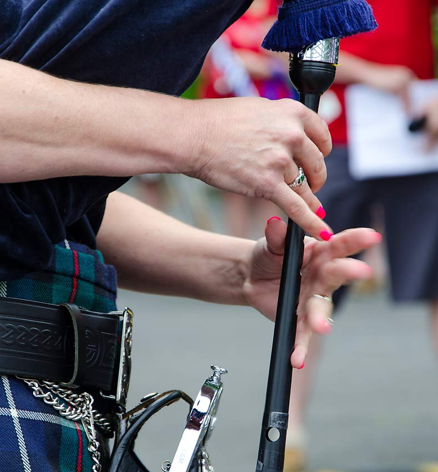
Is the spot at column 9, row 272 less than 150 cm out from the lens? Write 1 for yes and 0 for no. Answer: 1
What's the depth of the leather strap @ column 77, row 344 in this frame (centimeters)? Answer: 96.0 cm.
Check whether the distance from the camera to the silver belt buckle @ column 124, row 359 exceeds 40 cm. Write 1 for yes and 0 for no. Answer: 1
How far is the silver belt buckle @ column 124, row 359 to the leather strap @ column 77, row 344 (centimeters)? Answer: 6.0 cm.
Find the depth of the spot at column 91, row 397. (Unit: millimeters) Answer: 993 mm.
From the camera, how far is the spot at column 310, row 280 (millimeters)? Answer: 1034 mm.
